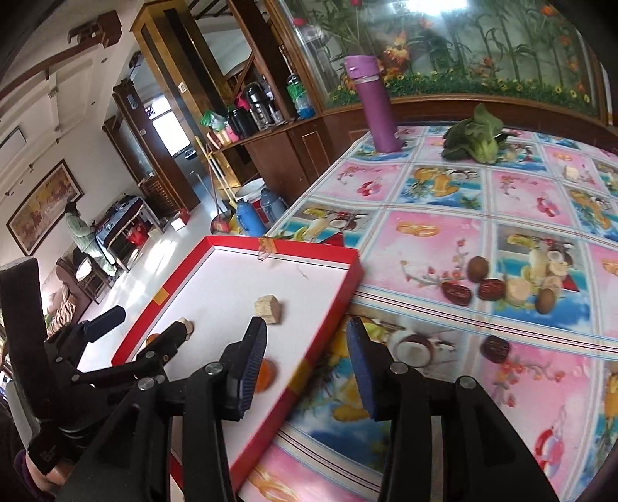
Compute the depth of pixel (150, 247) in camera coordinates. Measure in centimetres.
301.1 cm

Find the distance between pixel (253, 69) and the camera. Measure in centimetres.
140.1 cm

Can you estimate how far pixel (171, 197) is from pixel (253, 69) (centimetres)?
249.9 cm

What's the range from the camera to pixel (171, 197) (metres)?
3.181 m

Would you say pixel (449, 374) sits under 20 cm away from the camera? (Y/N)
Y

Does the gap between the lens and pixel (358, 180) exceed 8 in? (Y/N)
Y

